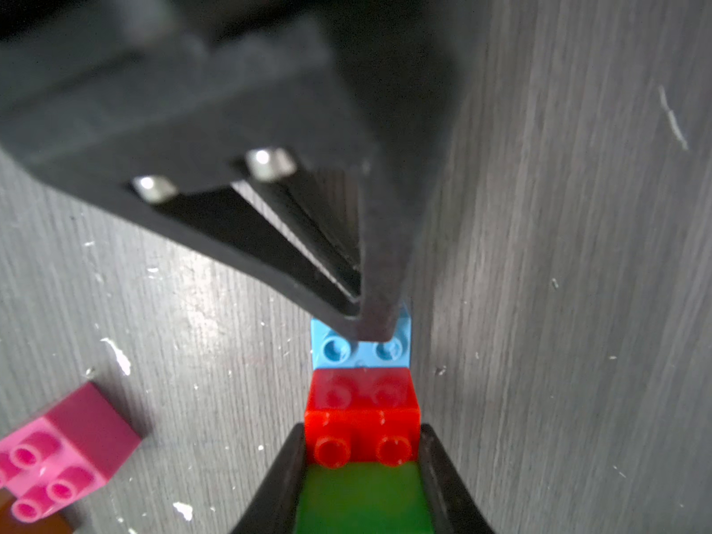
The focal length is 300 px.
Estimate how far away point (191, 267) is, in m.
0.11
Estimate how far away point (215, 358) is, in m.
0.12
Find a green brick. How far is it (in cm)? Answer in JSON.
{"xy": [361, 497], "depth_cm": 7.2}
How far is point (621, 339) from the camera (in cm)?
11.9
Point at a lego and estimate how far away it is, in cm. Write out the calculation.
Location: (61, 457)
Endpoints: (32, 420), (82, 497)
Size in the image = sqrt((82 - 32)**2 + (497 - 420)**2) = 92 px
Real size ~ 3.1 cm
Distance from the camera = focal length * real size / size in the image = 300 * 3.1 / 92 = 10.1 cm
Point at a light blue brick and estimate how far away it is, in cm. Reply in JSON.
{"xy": [337, 353], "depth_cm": 9.3}
